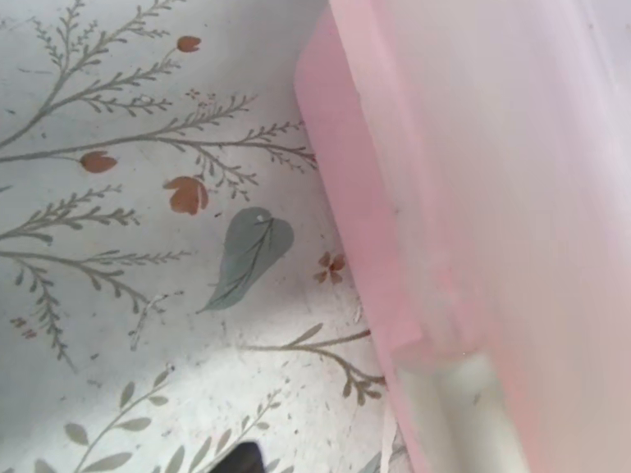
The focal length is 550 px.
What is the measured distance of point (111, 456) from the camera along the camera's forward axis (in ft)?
0.59

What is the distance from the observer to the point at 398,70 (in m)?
0.13

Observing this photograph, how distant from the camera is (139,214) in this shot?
0.621 feet

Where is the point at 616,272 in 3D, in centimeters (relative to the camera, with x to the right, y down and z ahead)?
(5.6, 0.8, 9.5)

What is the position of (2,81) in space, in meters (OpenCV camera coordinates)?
(-0.080, -0.041, 0.184)

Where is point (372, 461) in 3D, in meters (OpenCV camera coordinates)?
(0.021, 0.069, 0.198)

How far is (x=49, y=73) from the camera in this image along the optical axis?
187mm

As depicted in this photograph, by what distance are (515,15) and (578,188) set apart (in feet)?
0.11

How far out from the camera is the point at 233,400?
7.46 inches

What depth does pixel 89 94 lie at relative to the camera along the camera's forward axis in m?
0.19

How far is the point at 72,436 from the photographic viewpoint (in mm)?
179

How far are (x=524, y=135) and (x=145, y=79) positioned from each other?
13.1cm

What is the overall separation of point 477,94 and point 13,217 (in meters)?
0.13

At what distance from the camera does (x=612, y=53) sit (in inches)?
3.58

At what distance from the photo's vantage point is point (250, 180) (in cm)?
19.9

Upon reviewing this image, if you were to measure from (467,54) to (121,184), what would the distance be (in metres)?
0.12

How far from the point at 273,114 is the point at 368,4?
80 mm
